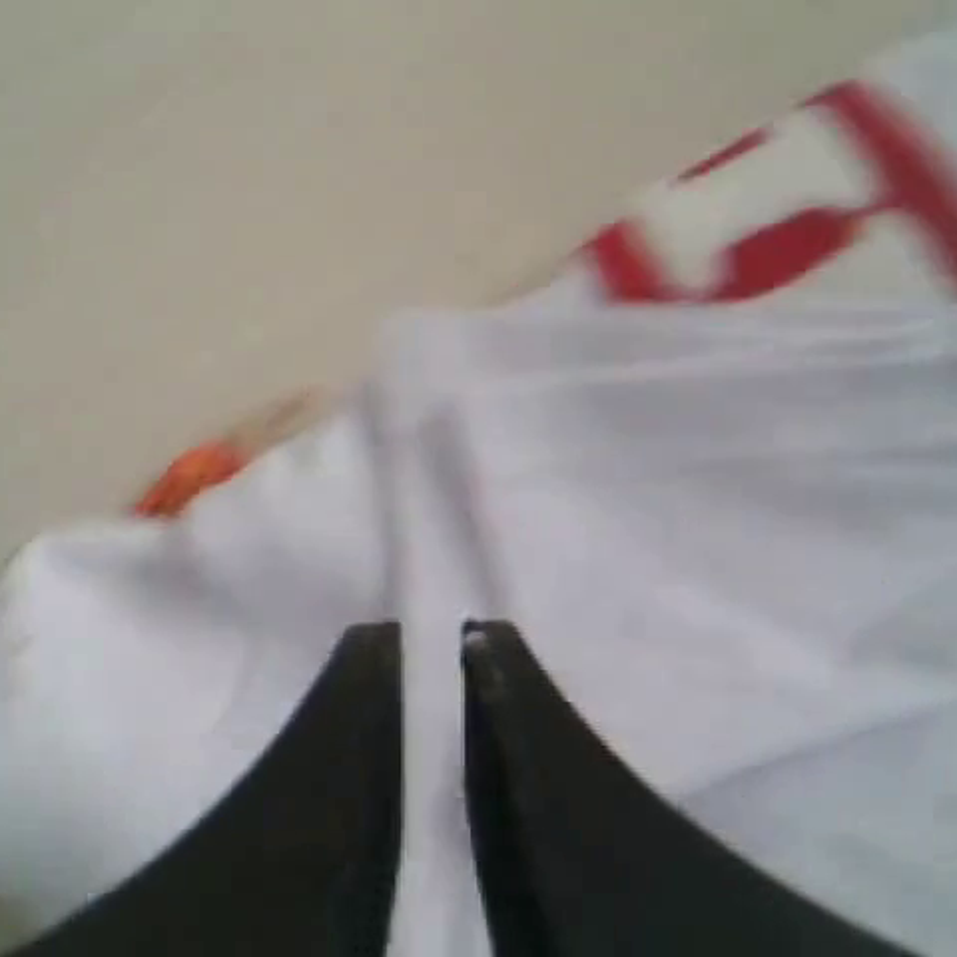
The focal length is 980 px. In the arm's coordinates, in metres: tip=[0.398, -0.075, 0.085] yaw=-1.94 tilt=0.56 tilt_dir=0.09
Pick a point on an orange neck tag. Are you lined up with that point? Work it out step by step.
Orange neck tag: at (194, 477)
Where the gripper would land: (553, 636)
Gap right in the image: about -0.096 m
Gap up in the image: about 0.039 m
Image right, in the arm's axes = (cos(yaw), sin(yaw)) = (cos(-1.94), sin(-1.94)) = (-0.361, -0.933)
Image up, in the arm's axes = (-sin(yaw), cos(yaw)) = (0.933, -0.361)
Move = gap right * image right + gap up * image up = -0.096 * (-0.361, -0.933) + 0.039 * (0.933, -0.361) = (0.071, 0.075) m
New position = tip + move = (0.398, -0.075) + (0.071, 0.075) = (0.469, 0.000) m
Distance to move = sqrt(0.071^2 + 0.075^2) = 0.103 m
Lined up (within 0.02 m)? 0.103 >= 0.02, so no
